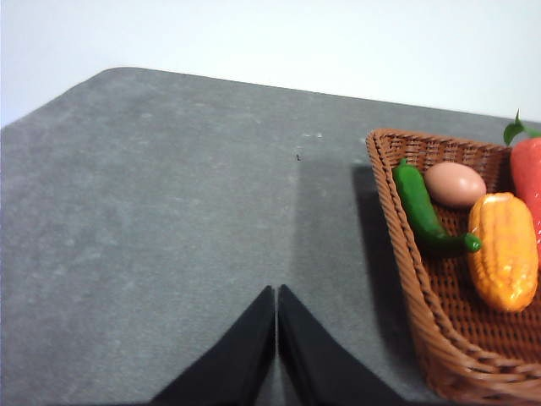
Along the approach axis only, how far from the fingertips to the corn @ (505, 250), in metres? Return JSON.
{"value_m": 0.136}

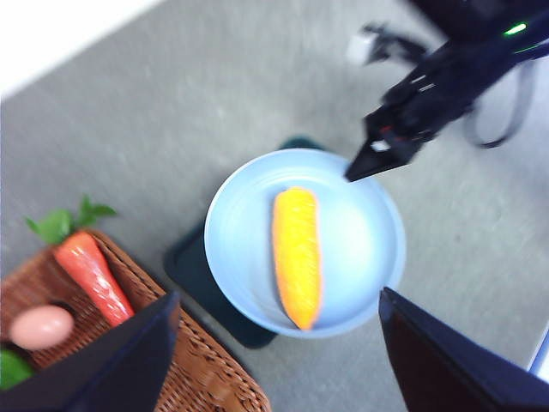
Along the approach axis only, how far from the fingertips to the flat black tray @ (193, 275), in metres? Return JSON.
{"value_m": 0.301}

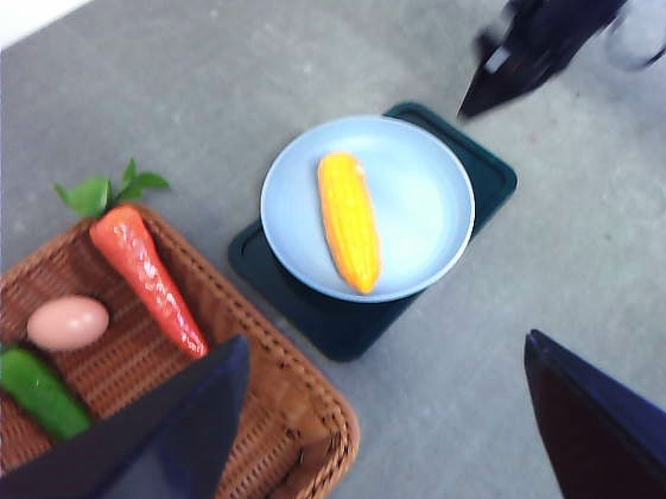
Along the approach axis only, how far from the fingertips to the light-blue plate @ (427, 187), in metres? Return JSON.
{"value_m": 0.425}

